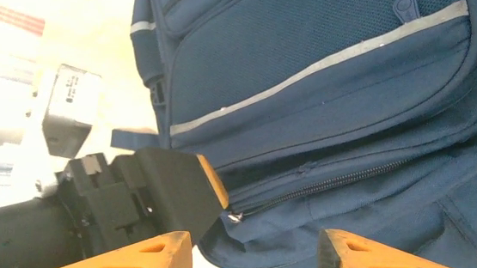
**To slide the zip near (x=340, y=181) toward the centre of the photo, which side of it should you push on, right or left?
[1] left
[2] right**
[2]

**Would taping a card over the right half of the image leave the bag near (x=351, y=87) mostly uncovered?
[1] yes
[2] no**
[2]

